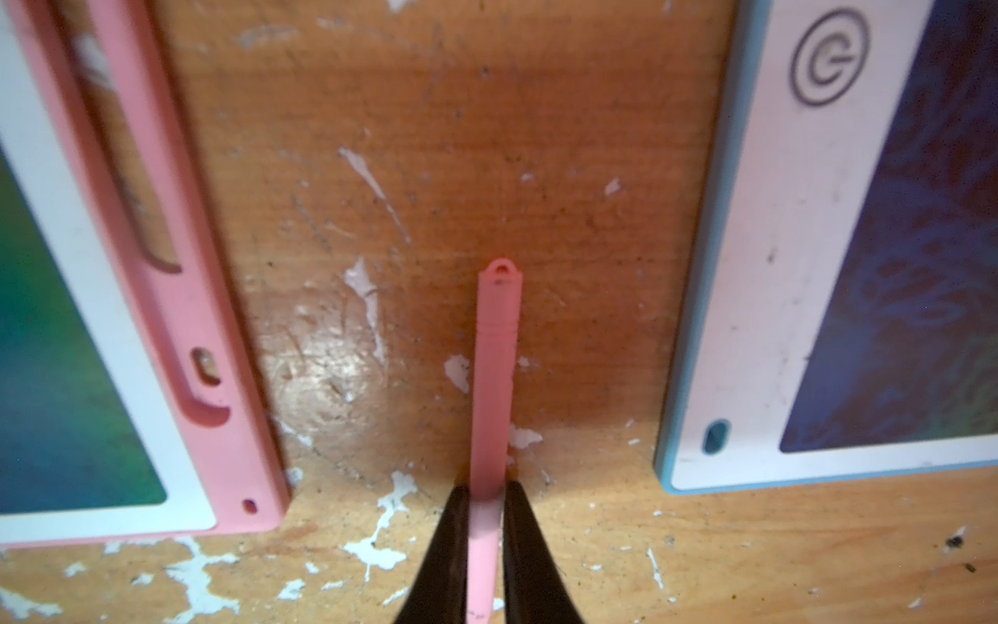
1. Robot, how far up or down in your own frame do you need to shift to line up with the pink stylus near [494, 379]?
4.0 cm up
